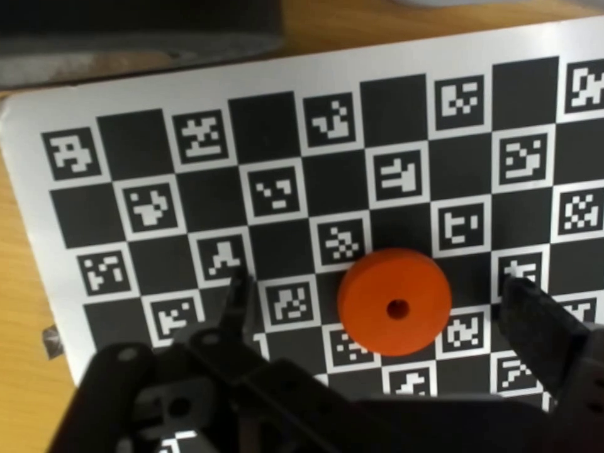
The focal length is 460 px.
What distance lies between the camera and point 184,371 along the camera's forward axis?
110 mm

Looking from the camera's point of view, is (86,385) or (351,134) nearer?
(86,385)

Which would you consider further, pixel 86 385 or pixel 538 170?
pixel 538 170

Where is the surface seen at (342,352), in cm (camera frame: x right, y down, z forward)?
(1.5, 4.5, 16.6)

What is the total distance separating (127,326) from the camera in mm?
159

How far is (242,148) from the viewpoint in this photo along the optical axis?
0.143m

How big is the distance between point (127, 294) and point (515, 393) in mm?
147

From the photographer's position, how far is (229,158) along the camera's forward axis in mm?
144

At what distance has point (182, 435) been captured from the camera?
17.3 cm

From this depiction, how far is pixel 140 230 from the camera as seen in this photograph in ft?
0.490

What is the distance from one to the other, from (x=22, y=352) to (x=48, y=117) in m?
0.103

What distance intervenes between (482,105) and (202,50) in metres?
0.093

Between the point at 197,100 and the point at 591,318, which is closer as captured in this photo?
the point at 197,100

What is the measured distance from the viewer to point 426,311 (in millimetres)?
151

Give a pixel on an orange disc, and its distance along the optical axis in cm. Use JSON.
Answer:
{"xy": [395, 302], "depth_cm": 15.9}

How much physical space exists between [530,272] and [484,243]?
2.0cm

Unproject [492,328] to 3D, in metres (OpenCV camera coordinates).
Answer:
(0.068, 0.036, 0.166)

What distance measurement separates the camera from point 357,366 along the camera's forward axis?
0.168m

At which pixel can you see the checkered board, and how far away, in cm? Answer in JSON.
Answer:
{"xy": [278, 246], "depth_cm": 15.3}
